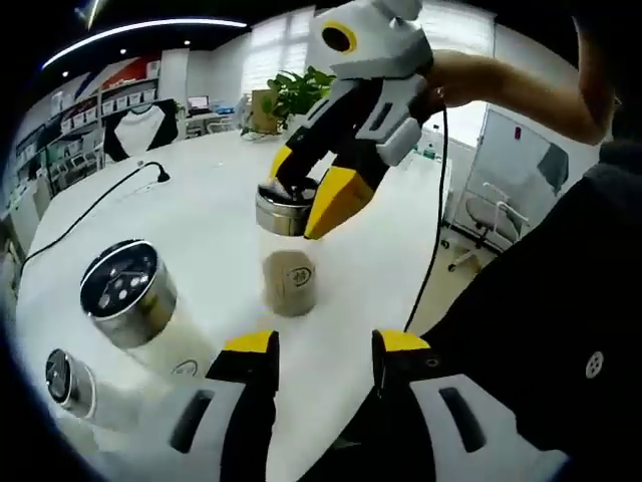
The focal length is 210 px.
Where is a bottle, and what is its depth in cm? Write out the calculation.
Position in the image: (288, 251)
Edge pixels: (261, 248), (316, 246)
Apparent size = √((316 − 261)² + (248 − 246)²) = 55 px
True size ≈ 4.1 cm
Depth = focal length × true size / apparent size = 210 × 4.1 / 55 = 15.7 cm
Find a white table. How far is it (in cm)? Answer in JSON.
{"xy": [191, 226], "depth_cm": 28.2}
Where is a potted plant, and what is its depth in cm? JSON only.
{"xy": [291, 95], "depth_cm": 74.7}
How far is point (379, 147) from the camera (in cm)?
10.9
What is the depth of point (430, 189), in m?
0.611
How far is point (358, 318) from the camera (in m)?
0.205
